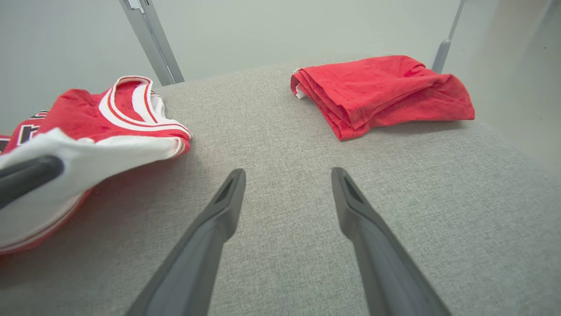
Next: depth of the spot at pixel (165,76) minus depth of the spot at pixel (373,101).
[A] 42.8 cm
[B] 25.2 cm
[A]
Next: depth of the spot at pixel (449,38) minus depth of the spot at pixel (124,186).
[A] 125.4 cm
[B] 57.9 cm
[B]
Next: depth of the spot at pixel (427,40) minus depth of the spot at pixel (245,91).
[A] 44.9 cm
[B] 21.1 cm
[A]
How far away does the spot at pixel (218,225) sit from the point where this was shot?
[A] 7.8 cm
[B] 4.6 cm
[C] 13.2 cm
[A]
